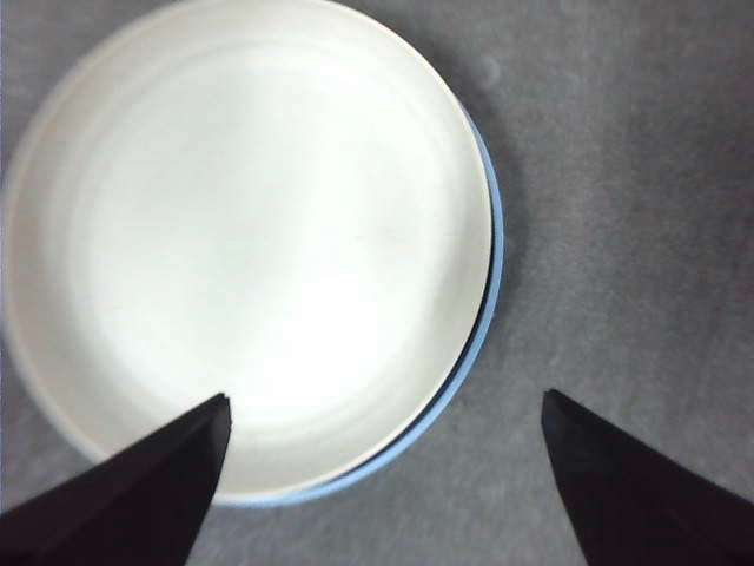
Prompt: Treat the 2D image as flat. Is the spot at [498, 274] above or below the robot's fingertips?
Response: above

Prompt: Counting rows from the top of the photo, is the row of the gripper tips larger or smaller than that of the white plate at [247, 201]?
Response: larger

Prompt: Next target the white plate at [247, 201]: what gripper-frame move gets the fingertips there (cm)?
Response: left by 6.5 centimeters, then up by 1.8 centimeters, then forward by 14.0 centimeters

